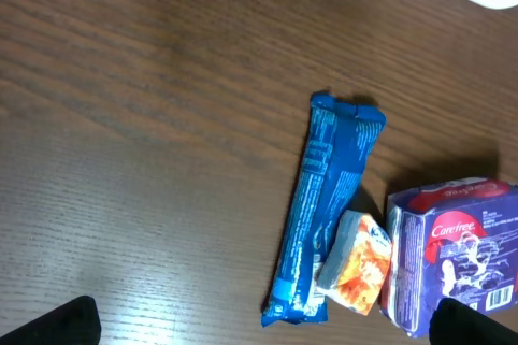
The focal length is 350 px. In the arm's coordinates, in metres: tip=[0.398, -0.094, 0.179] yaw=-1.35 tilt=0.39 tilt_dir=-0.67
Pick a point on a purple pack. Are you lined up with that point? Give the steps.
Purple pack: at (457, 220)
Spot straight below the gripper: (187, 188)
Gap right in the picture ≈ 0.205 m
Gap up in the picture ≈ -0.026 m
Picture right, in the arm's axes = (cos(yaw), sin(yaw)) = (cos(-1.35), sin(-1.35)) = (0.219, -0.976)
Picture up, in the arm's axes = (-sin(yaw), cos(yaw)) = (0.976, 0.219)
Move = gap right × picture right + gap up × picture up = 0.205 × (0.219, -0.976) + (-0.026) × (0.976, 0.219) = (0.020, -0.206) m
Goal = tip + move = (0.398, -0.094) + (0.020, -0.206) = (0.418, -0.300) m
Distance to move = √(0.020² + (-0.206)²) = 0.207 m
Lined up (within 0.02 m)? 0.207 ≥ 0.02, so no
